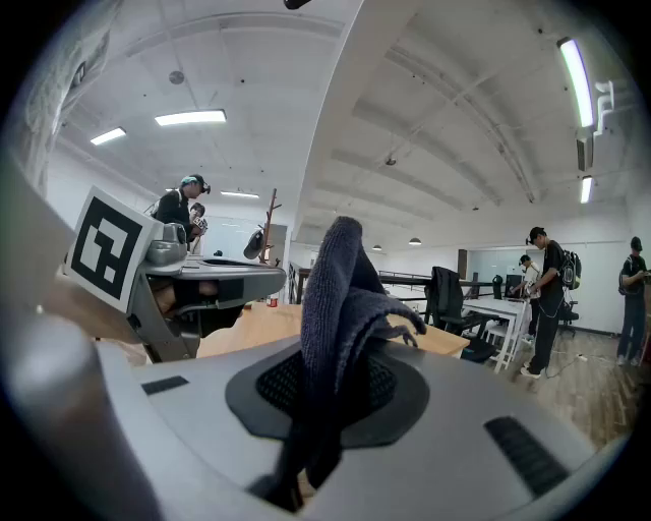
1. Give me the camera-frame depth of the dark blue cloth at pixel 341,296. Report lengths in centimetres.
8
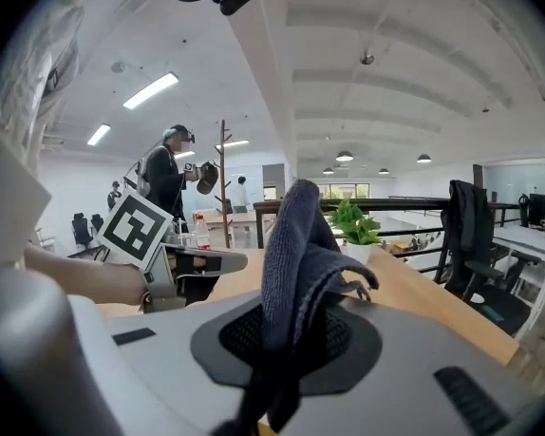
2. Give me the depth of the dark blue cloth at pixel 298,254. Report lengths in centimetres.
8
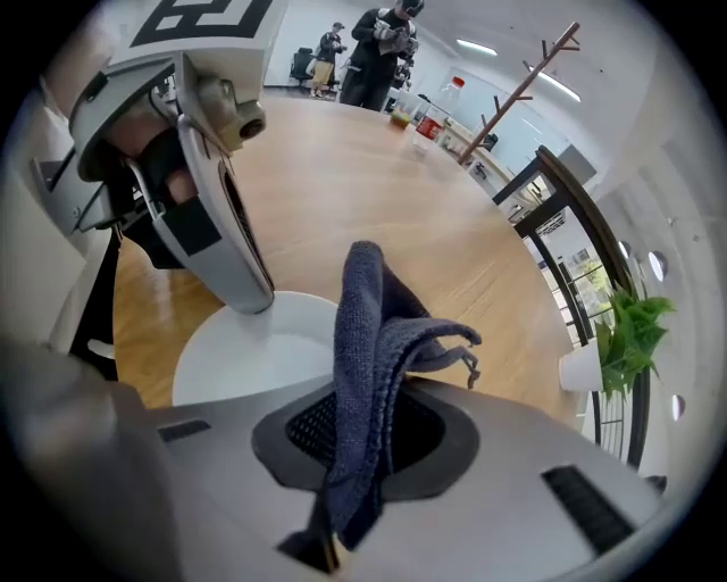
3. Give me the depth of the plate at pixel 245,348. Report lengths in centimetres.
10
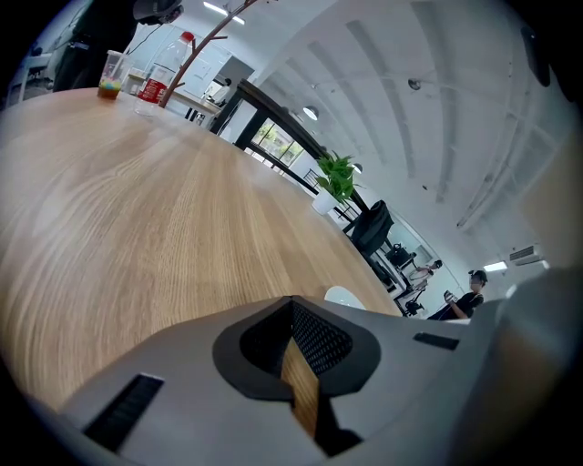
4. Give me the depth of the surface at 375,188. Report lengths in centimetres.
467
